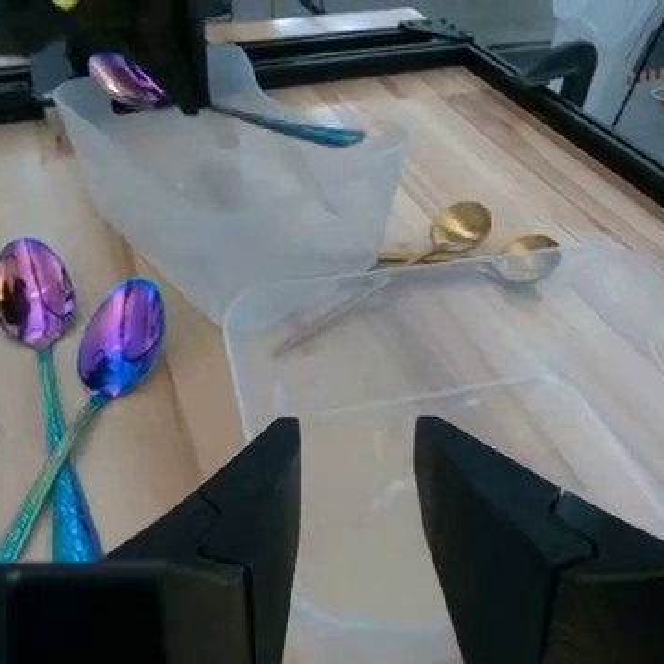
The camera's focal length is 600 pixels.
- Gripper needs to go left or right to reach the lavender-handled utensil near (126, 83)? Tell me briefly.
- Left, no doubt.
- How far apart are the fingertips and the lavender utensil near (122, 340)? Tell me briefly.
- I estimate 217 millimeters.
- For the hand to aim right at the lavender-handled utensil near (126, 83), up or down according to its camera? Tell me briefly.
- Camera frame says up.
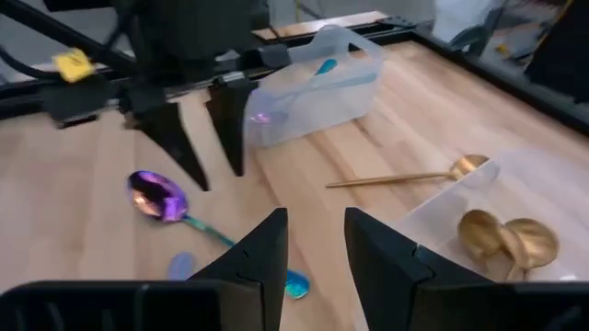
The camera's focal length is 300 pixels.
- Gripper needs to go left or right to reach the spoon near (538, 239)? Tell me briefly.
- Right, no doubt.
- For the hand to aim right at the spoon near (538, 239), up or down according to its camera? Tell me briefly.
- Camera frame says down.
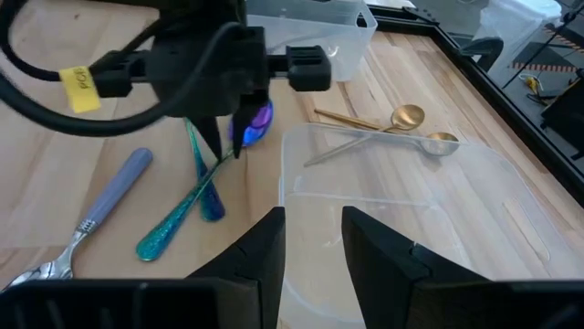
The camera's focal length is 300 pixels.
- Gripper needs to go left or right to reach the pale lavender handle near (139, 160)? Tell me briefly.
- Left, no doubt.
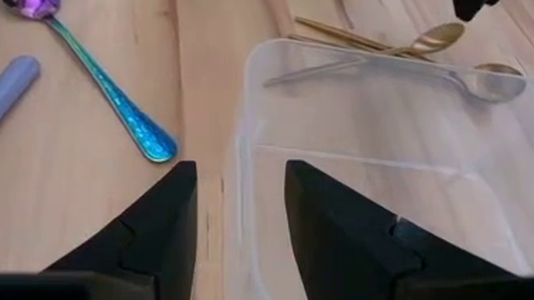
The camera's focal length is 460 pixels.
- Gripper needs to go left or right to reach the teal handle near (155, 142)? Tell me briefly.
- Left, no doubt.
